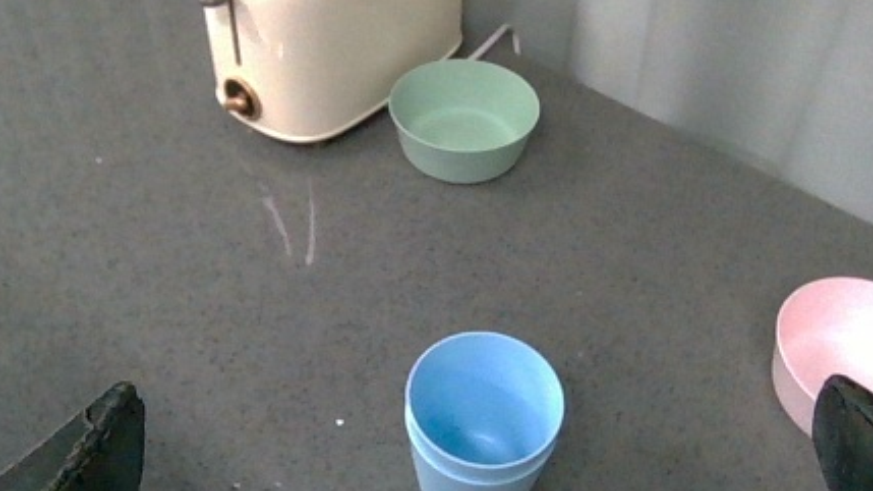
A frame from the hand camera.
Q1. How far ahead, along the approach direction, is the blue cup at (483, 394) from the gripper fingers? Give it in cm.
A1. Approx. 25.6 cm.

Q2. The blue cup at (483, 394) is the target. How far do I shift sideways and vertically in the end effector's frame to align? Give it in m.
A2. Right by 0.031 m, down by 0.231 m.

